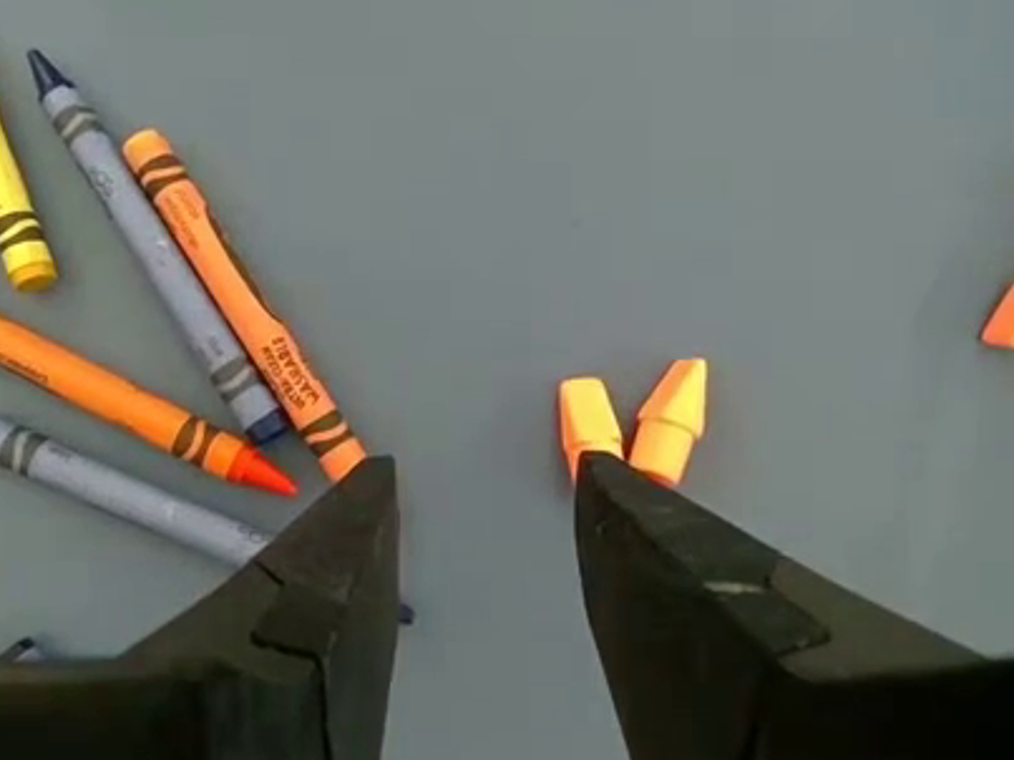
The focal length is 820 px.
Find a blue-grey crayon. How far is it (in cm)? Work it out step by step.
Location: (235, 373)
Endpoints: (32, 50), (273, 437)
Apparent size = √((273 - 32)² + (437 - 50)²) = 456 px
Real size ≈ 9.3 cm
Distance = focal length × real size / apparent size = 820 × 9.3 / 456 = 16.7 cm
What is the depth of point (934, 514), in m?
0.16
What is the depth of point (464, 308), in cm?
16.5
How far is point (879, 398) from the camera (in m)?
0.16
